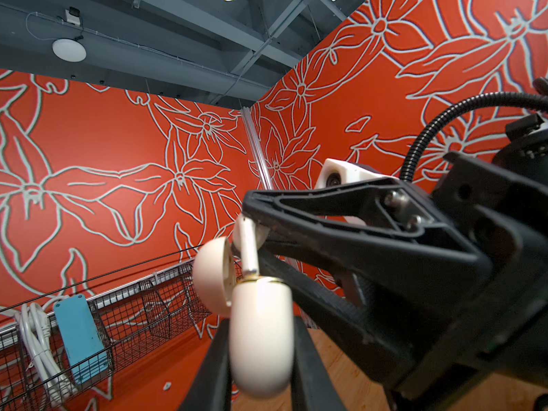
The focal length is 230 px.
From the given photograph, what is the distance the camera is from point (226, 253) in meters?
0.10

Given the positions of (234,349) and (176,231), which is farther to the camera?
(176,231)

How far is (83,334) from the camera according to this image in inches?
16.21

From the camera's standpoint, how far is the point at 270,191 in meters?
0.10

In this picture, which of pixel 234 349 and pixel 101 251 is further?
pixel 101 251

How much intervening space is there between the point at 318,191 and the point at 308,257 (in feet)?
0.10

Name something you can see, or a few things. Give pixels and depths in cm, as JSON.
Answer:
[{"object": "open case", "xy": [261, 355], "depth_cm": 6.8}]

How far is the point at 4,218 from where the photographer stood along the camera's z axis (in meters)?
0.45

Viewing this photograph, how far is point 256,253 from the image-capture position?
9.0cm

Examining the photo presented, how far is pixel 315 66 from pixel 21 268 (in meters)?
0.98

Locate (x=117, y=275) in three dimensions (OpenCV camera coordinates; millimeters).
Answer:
(-400, 167, 565)

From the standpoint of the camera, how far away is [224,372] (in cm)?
6.9

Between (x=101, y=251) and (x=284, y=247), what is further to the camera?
(x=101, y=251)

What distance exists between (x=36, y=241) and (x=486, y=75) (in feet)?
3.60

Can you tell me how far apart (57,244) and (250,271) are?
25.19 inches

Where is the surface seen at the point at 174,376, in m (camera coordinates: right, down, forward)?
(-0.269, 0.426, 0.614)

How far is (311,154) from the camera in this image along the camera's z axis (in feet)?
2.95

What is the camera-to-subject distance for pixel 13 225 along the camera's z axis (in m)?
0.45
